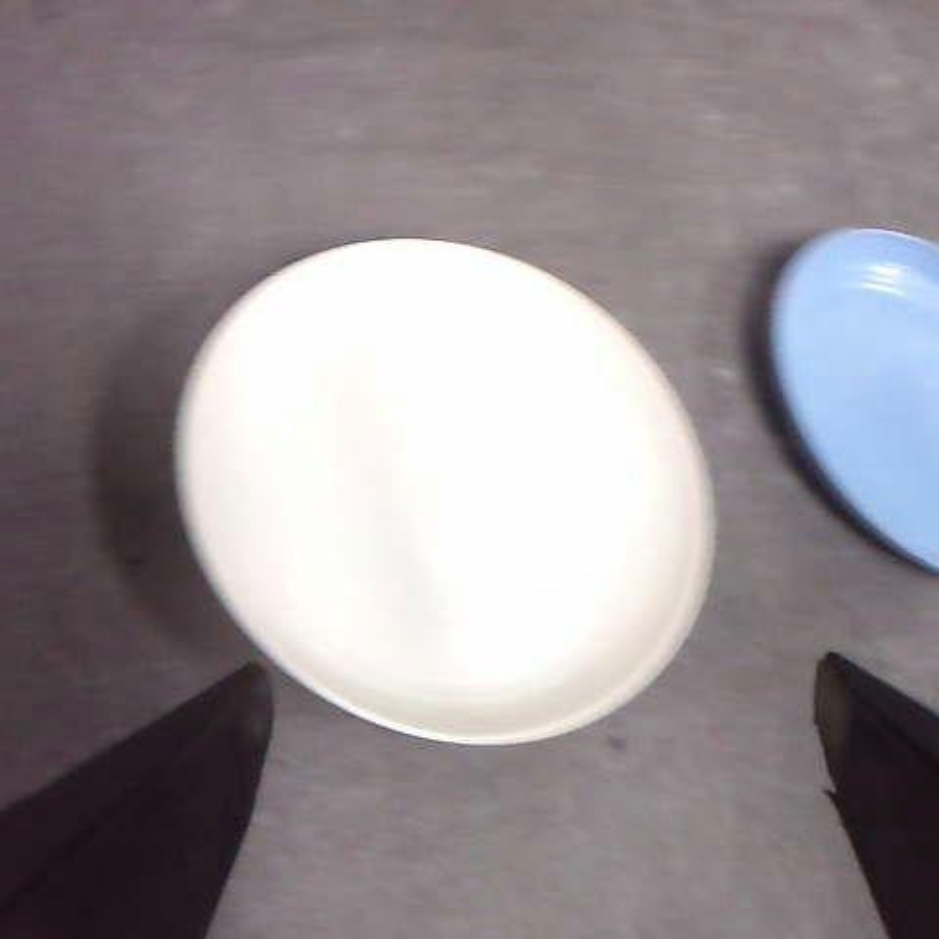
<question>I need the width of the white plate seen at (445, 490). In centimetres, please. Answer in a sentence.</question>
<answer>The breadth of the white plate seen at (445, 490) is about 20.7 centimetres.</answer>
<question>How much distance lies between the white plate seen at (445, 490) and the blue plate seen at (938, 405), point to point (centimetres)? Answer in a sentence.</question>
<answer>Measured point to point, the white plate seen at (445, 490) and the blue plate seen at (938, 405) are 28.4 centimetres apart.</answer>
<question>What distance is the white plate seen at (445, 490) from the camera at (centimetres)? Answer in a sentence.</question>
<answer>The distance between the camera and the white plate seen at (445, 490) comes out to 35.7 centimetres.</answer>
